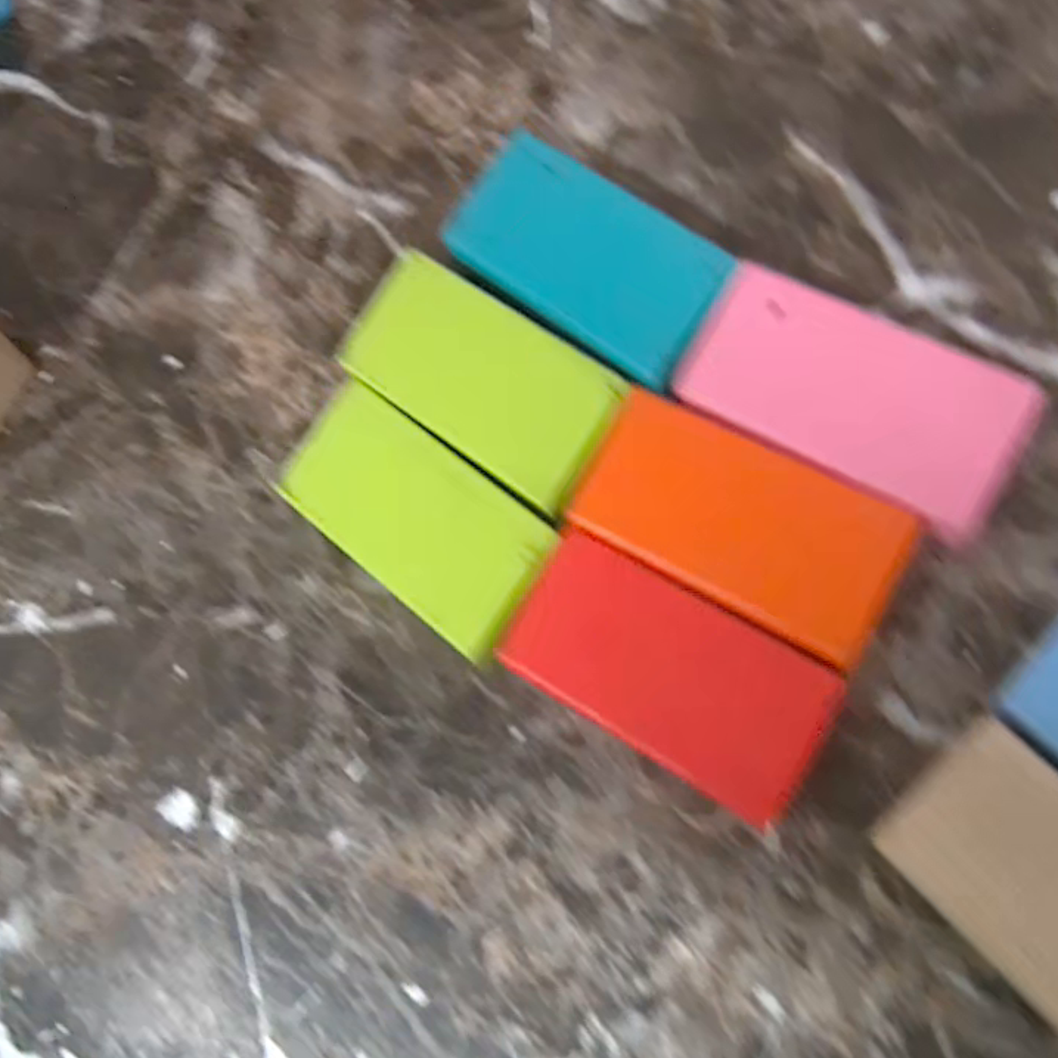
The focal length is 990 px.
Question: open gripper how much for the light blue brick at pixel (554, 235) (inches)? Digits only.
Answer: 1.2

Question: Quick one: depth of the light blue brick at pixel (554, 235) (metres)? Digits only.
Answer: 0.211

